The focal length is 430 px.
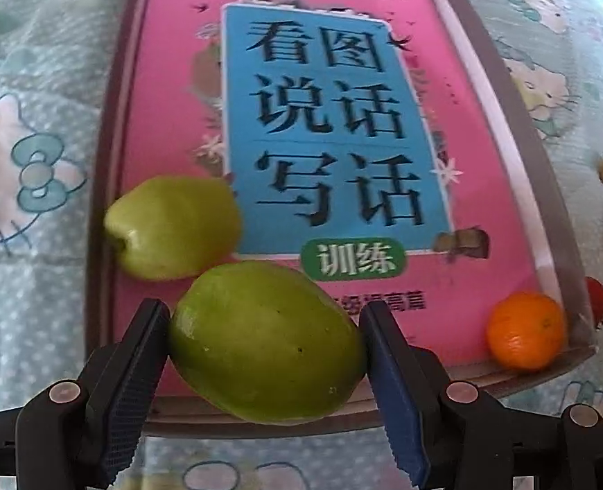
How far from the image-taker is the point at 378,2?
26.8cm

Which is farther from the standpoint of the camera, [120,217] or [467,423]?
[120,217]

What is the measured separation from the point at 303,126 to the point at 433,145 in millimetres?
75

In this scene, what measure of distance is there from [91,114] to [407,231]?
0.17 metres

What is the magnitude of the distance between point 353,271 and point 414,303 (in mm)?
32

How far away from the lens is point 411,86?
24.2 centimetres

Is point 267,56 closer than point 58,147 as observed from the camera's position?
No

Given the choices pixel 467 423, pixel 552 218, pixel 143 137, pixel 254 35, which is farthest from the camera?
pixel 254 35

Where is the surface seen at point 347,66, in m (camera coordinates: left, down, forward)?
(-0.028, -0.104, 0.235)

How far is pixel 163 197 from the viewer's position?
0.14m

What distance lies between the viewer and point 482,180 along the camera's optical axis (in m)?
0.23

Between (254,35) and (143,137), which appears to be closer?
(143,137)

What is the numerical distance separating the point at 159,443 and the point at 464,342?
0.460ft

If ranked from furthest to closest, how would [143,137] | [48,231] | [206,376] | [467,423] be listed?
[143,137]
[48,231]
[206,376]
[467,423]

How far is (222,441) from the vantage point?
156 millimetres

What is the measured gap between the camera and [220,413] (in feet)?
0.51

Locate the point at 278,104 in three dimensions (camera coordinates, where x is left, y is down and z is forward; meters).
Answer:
(0.011, -0.072, 0.211)

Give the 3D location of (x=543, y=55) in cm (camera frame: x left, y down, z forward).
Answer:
(-22.8, -16.7, 32.2)

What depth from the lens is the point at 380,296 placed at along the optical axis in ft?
0.61

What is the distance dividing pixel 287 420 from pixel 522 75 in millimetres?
322

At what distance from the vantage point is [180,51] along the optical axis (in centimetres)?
21.0

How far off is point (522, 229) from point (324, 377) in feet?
0.58

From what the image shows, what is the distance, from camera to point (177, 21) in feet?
0.71
